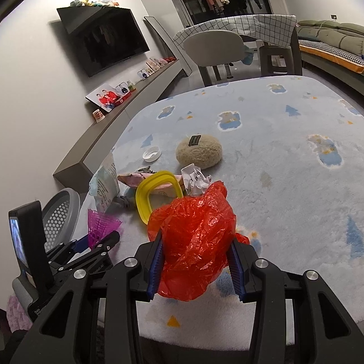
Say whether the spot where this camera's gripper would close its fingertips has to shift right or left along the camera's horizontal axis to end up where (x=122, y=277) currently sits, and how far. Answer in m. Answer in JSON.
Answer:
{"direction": "left", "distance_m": 0.038}

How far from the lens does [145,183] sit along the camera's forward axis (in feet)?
0.81

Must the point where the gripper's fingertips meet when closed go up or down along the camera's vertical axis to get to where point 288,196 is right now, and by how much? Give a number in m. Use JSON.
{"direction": "up", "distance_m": 0.026}

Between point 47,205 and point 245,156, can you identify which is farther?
point 47,205

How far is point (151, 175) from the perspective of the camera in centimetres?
27.4

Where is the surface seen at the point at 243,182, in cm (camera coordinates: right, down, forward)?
(8.7, 0.0, 23.1)

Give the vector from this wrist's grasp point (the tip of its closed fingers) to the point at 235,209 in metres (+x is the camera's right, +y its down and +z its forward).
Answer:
(0.056, -0.009, 0.082)

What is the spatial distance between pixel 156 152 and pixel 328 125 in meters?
0.37

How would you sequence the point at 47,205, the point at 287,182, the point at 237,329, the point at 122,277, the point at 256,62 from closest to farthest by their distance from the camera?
1. the point at 122,277
2. the point at 237,329
3. the point at 287,182
4. the point at 47,205
5. the point at 256,62

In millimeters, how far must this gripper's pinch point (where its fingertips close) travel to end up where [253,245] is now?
84

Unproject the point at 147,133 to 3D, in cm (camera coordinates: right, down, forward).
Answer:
(-9.7, -13.4, 45.5)

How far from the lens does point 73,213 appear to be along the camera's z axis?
321 mm

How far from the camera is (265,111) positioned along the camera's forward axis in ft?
1.09

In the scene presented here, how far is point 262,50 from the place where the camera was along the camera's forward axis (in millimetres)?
973

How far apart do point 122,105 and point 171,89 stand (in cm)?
145.4

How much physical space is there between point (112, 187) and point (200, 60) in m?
0.98

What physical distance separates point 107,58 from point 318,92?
1.64 meters

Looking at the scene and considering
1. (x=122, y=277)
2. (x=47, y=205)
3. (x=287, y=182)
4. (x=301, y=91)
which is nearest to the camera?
(x=122, y=277)

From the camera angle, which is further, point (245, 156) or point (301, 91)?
point (301, 91)

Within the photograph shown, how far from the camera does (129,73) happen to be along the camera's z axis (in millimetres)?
1605

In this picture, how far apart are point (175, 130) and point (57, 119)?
37.82 inches

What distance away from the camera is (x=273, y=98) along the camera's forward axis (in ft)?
1.19

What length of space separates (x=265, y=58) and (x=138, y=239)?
155.3cm

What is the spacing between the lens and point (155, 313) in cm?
15.3

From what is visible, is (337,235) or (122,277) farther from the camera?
(337,235)

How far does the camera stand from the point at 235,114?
1.182 feet

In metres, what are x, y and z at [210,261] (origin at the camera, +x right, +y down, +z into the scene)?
(0.016, 0.046, 0.090)
